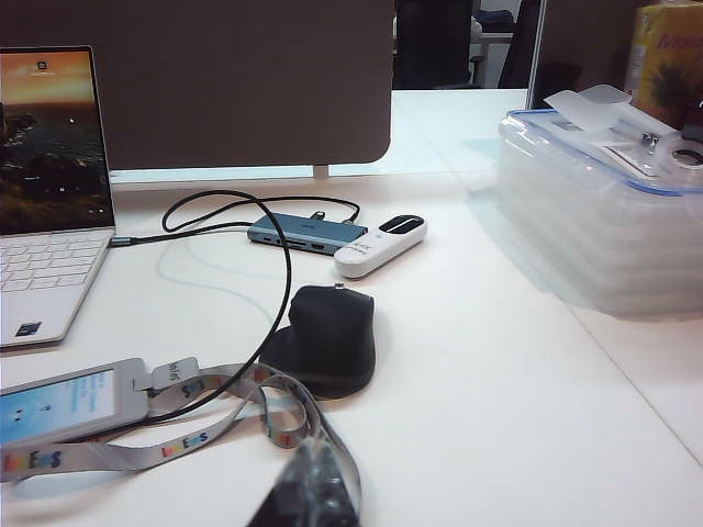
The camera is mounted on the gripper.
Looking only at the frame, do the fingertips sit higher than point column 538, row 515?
Yes.
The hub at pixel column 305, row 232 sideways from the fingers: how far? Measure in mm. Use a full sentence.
The left/right gap between the gripper fingers and the hub at pixel column 305, row 232 measures 55 mm left.
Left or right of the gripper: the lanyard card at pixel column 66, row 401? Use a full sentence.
To center on the lanyard card at pixel column 66, row 401, the arm must translate left.
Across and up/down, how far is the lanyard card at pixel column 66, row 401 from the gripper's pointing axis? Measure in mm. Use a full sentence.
The sideways and vertical offset from the gripper's axis to the lanyard card at pixel column 66, row 401 is 181 mm left and 163 mm down.
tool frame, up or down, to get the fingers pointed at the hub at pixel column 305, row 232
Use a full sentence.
In the gripper frame, the vertical direction toward the hub at pixel column 305, row 232 is down.
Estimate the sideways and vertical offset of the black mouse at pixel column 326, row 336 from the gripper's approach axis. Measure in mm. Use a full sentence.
Aligning the claw with the black mouse at pixel column 326, row 336 in the tool frame takes 16 mm left and 138 mm down.
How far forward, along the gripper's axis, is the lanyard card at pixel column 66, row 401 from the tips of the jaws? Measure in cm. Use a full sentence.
Along the gripper's pointing direction, the lanyard card at pixel column 66, row 401 lies ahead of the fingertips by 16.2 cm.
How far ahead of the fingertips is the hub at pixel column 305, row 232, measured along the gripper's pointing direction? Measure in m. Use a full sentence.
The remaining forward travel before the fingers are even with the hub at pixel column 305, row 232 is 0.408 m.
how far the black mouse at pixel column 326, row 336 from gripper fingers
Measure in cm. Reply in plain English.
Straight-line range from the fingertips to the black mouse at pixel column 326, row 336: 24.3 cm.
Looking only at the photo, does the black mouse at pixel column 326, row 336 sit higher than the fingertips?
Yes.
